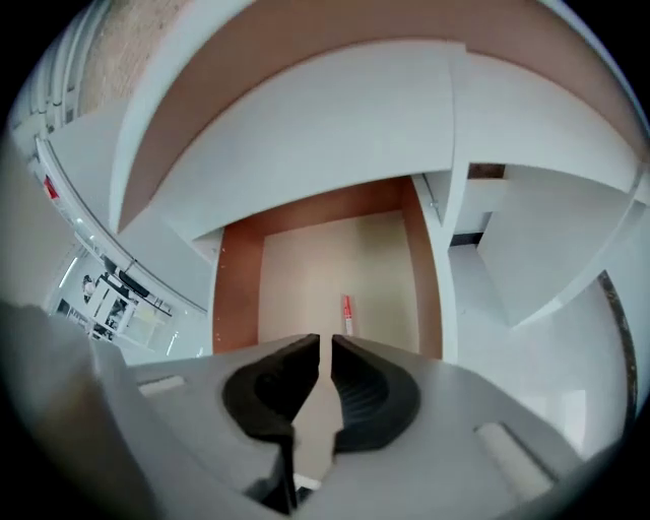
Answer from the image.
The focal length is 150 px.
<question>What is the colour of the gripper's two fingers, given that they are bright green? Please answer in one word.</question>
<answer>Black</answer>
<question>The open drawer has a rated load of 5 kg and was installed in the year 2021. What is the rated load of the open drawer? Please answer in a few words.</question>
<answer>5 kg</answer>
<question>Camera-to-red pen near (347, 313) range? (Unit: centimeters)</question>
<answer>21.5 cm.</answer>
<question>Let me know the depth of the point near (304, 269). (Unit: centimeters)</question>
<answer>25.6 cm.</answer>
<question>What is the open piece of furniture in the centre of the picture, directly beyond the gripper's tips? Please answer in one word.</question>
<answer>Drawer</answer>
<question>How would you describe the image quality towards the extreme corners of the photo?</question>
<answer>The extreme corners are dark, and the wide-angle view is visibly distorted.</answer>
